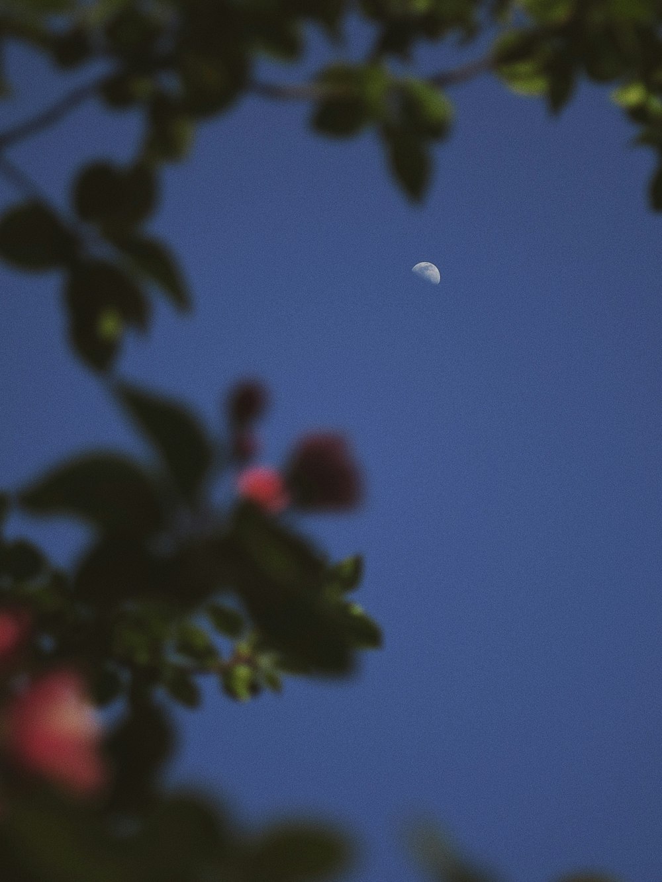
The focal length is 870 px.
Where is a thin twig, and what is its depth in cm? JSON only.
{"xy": [463, 72], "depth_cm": 43.0}
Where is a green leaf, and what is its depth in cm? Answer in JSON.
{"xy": [98, 494], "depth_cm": 29.8}
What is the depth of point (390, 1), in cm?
44.7
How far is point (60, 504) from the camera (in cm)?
29.9
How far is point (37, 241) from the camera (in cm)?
39.7
